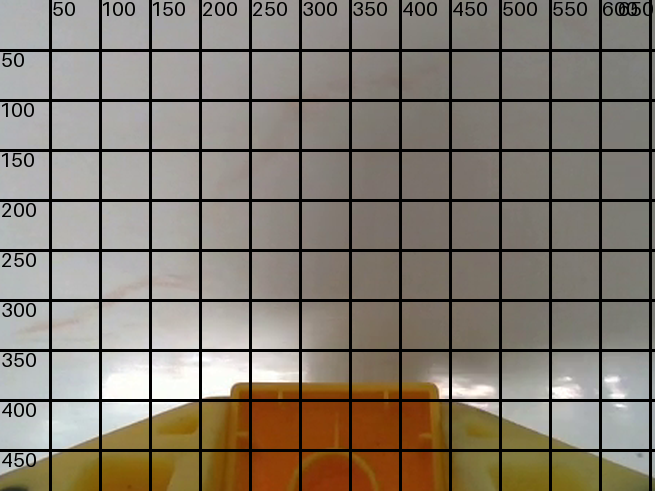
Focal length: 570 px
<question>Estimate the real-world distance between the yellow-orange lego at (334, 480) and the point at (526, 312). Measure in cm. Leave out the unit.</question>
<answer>5.1</answer>
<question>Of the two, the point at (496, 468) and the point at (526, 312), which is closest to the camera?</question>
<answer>point at (496, 468)</answer>
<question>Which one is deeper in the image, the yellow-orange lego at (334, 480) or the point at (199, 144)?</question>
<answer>point at (199, 144)</answer>
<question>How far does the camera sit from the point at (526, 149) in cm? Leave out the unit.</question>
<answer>10.4</answer>
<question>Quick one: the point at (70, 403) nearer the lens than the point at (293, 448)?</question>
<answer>no</answer>
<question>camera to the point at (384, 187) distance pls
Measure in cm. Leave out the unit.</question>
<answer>11.0</answer>
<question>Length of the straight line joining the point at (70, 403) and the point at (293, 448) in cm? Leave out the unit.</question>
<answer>7.4</answer>
